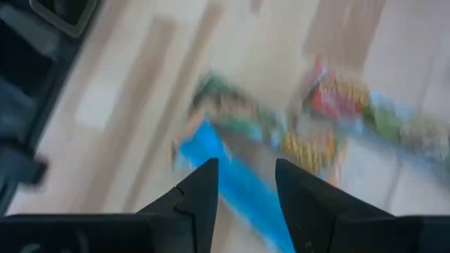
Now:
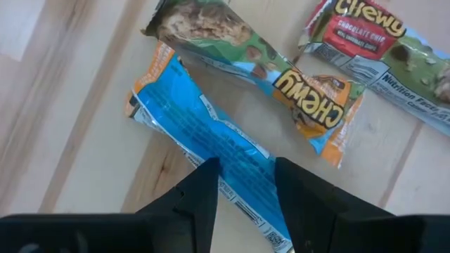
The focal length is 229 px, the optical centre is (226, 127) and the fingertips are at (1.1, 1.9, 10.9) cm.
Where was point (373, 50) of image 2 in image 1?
[349, 116]
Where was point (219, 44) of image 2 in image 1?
[237, 118]
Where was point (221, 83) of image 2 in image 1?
[242, 142]
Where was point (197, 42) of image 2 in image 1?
[223, 117]
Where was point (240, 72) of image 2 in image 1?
[254, 135]
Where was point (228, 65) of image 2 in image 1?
[245, 131]
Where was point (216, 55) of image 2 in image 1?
[236, 125]
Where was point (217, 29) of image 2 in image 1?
[236, 109]
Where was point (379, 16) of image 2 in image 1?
[350, 91]
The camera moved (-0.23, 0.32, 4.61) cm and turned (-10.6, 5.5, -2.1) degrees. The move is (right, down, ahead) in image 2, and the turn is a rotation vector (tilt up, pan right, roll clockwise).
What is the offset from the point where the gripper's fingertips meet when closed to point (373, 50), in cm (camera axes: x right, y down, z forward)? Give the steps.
Match in image 1: (349, 116)
Lens distortion: small
With the camera's turn undone = (349, 116) rotated by (10.6, -5.5, 2.1) degrees = (326, 78)
Shift in x = 326 - 373 = -47 px
Pixels from centre = 326 - 226 = 100 px
Depth = (focal length · move right - pixels from centre · move ahead) / shift = (229 · (-0.23) - 100 · 4.61) / (-47) = (-52.67 - 461) / (-47) = -513.67 / (-47) = 10.9 cm
Right of the camera = (x - centre x) · depth / focal length = (373 - 226) · 10.9 / 229 = 7.0 cm
Down from the camera = (y - centre y) · depth / focal length = (50 - 127) · 10.9 / 229 = -3.7 cm
Offset = (right, down, depth) - fingertips = (7.0, -3.7, 10.9) - (1.1, 1.9, 10.9) = (5.9, -5.6, 0.0) cm
Between the fingers? no
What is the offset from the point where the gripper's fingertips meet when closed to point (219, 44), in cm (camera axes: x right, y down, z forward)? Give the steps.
Match in image 1: (237, 118)
Lens distortion: small
With the camera's turn undone = (237, 118) rotated by (10.6, -5.5, 2.1) degrees = (216, 75)
Shift in y = 75 - 44 = 31 px
Pixels from centre = 75 - 127 = -52 px
Depth = (focal length · move down - pixels from centre · move ahead) / shift = (229 · 0.32 - (-52) · 4.61) / 31 = (73.28 - (-239.72)) / 31 = 313 / 31 = 10.1 cm
Right of the camera = (x - centre x) · depth / focal length = (219 - 226) · 10.1 / 229 = -0.3 cm
Down from the camera = (y - centre y) · depth / focal length = (44 - 127) · 10.1 / 229 = -3.7 cm
Offset = (right, down, depth) - fingertips = (-0.3, -3.7, 10.1) - (1.1, 1.9, 10.9) = (-1.4, -5.6, -0.8) cm
Between the fingers? no
